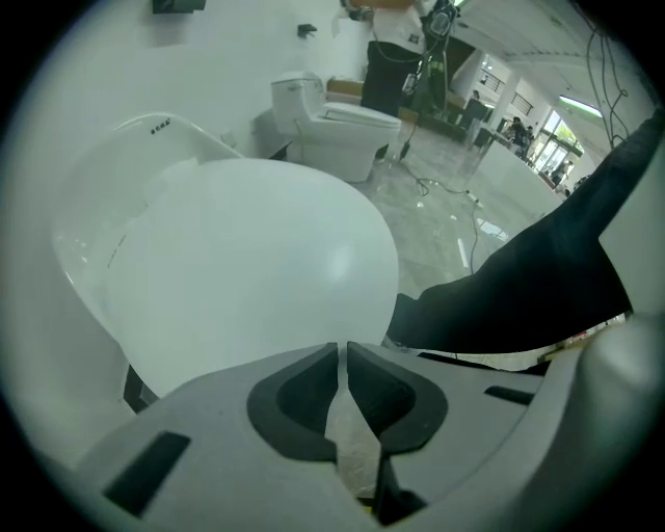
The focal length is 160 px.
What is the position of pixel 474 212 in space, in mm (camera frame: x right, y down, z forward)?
(1143, -454, 1033)

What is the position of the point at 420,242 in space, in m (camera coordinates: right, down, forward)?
(0.446, -0.129, 0.787)

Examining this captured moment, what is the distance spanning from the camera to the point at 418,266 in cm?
71.0

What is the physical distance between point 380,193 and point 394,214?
20.8 cm

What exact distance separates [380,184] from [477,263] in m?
0.82

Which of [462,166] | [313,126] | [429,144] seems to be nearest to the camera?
[313,126]

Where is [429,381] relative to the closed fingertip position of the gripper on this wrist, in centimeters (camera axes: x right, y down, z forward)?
(3.3, -0.2, -5.5)

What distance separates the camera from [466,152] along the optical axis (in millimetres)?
2189

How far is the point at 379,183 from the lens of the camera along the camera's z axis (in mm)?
1043

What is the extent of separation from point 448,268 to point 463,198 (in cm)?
91.6

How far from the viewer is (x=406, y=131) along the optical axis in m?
2.00

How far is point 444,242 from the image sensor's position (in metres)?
0.81

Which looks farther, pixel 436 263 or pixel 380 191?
pixel 380 191

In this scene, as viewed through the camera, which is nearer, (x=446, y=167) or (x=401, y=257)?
(x=401, y=257)

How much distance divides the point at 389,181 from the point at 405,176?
0.23 meters

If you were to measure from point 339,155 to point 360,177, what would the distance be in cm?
21.2

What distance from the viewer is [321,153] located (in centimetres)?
84.4

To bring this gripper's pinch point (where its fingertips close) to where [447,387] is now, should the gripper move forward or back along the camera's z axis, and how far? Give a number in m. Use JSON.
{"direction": "back", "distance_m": 0.062}

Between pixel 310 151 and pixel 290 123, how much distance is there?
0.683 ft

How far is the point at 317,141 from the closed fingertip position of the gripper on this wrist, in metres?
1.03

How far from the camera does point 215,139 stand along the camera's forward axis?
0.785 feet

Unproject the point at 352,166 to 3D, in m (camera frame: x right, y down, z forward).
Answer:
(0.098, -0.646, 0.914)

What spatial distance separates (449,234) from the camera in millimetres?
850

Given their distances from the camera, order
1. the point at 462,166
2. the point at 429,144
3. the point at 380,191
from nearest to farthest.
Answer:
the point at 380,191 < the point at 462,166 < the point at 429,144

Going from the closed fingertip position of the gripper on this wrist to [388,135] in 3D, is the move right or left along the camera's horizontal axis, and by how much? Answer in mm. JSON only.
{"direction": "right", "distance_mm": 271}

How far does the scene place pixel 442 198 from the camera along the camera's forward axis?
1049 millimetres

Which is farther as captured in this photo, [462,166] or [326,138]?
[462,166]
